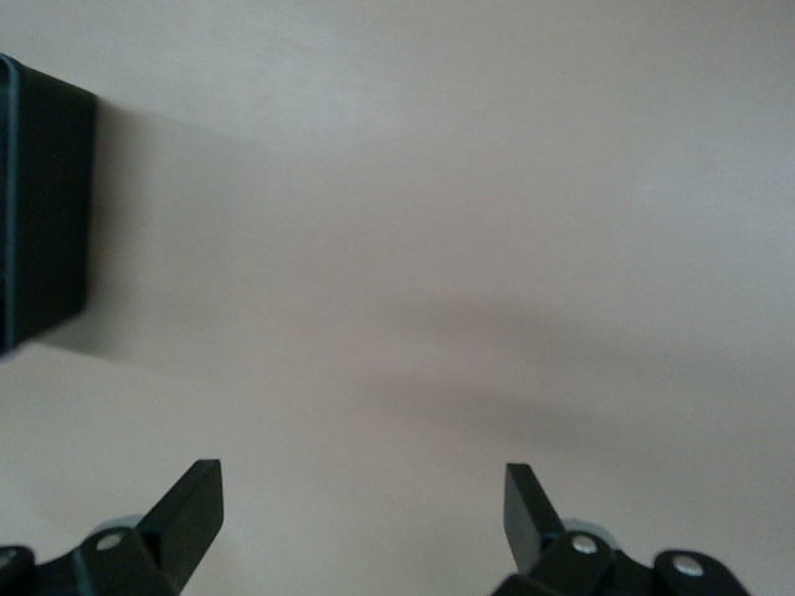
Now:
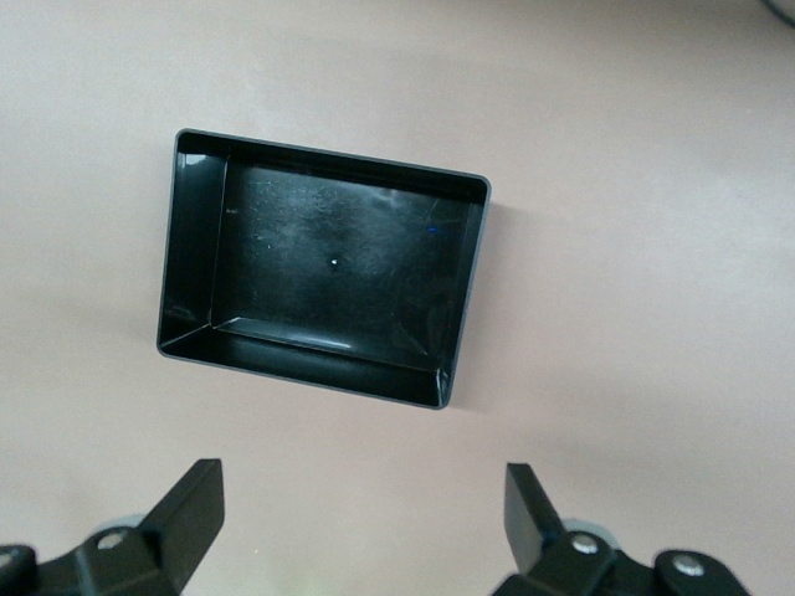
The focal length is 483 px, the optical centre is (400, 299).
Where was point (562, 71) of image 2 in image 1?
out of view
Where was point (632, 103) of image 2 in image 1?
out of view
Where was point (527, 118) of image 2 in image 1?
out of view
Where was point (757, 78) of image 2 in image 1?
out of view
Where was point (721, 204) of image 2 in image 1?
out of view
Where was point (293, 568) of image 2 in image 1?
out of view
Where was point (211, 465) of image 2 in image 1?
on the gripper
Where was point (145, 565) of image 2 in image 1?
on the gripper
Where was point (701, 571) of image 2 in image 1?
on the gripper
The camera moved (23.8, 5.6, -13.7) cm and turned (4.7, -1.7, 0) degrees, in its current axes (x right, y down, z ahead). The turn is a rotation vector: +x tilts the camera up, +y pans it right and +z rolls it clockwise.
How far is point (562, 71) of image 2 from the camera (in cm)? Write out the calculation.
Same point in image 1: out of view, so can't triangulate
Depth ≈ 53.0 cm
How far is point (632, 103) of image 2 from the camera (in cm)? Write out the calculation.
Same point in image 1: out of view, so can't triangulate
Depth ≈ 52.7 cm
